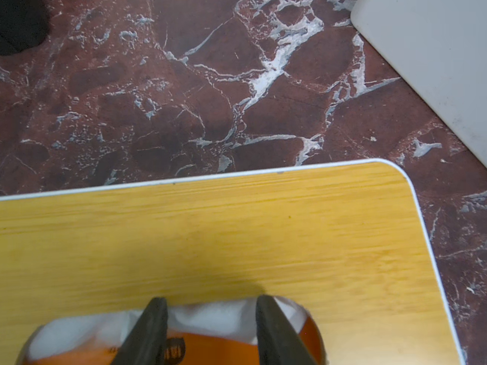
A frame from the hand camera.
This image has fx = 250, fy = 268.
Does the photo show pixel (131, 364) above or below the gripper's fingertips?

below

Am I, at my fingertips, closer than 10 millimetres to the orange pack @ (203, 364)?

no

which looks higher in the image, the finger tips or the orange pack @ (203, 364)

the finger tips

